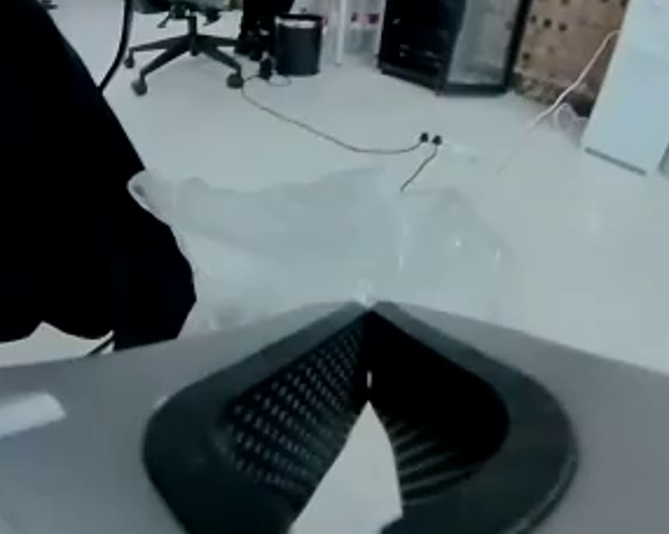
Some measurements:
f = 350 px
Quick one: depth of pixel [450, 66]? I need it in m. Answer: 1.292 m
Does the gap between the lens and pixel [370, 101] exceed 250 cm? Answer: no
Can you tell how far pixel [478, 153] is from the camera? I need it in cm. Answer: 106.0 cm
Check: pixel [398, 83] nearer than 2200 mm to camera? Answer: yes
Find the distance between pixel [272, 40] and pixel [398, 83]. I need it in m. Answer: 0.625 m
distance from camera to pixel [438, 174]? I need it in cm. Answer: 96.9 cm
